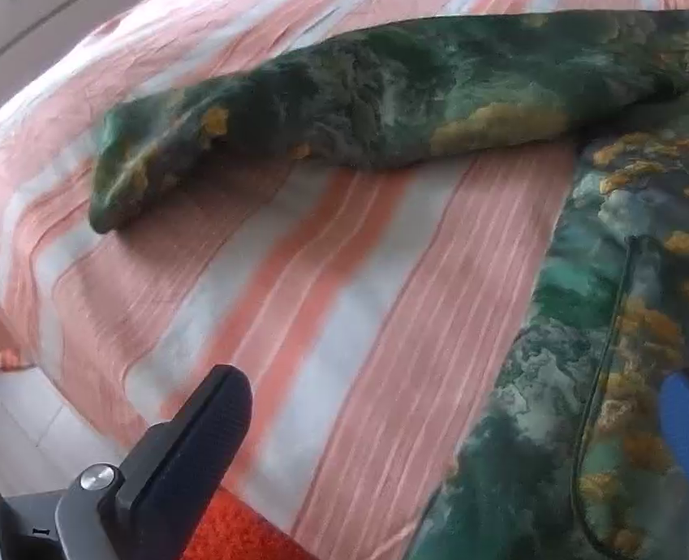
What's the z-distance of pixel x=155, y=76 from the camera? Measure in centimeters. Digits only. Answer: 40.2
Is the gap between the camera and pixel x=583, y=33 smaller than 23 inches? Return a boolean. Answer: True
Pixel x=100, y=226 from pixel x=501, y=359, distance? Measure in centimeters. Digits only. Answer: 25.5
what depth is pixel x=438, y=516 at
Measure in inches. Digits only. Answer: 6.8
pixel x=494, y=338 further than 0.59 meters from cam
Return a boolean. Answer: False
